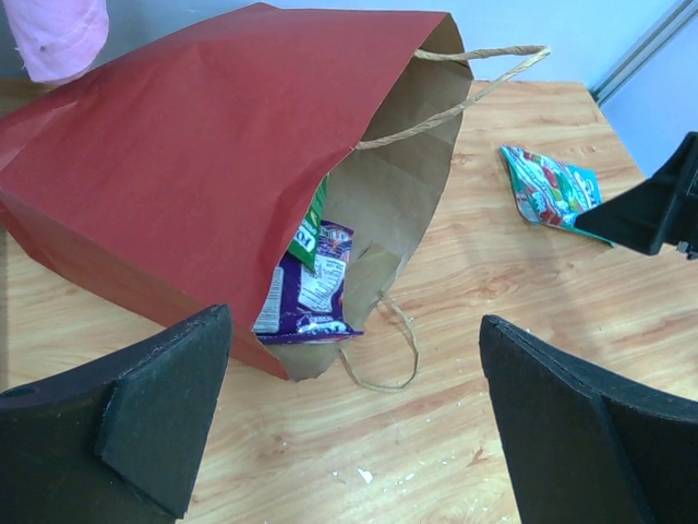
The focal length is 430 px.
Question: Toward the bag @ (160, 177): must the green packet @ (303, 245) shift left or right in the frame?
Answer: left

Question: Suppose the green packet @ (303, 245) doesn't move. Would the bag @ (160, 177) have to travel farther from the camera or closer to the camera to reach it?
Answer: farther

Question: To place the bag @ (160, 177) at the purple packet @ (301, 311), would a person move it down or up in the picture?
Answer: down

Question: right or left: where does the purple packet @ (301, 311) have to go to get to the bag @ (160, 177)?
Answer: left

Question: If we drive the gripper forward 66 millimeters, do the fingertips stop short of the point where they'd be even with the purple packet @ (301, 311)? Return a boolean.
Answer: True

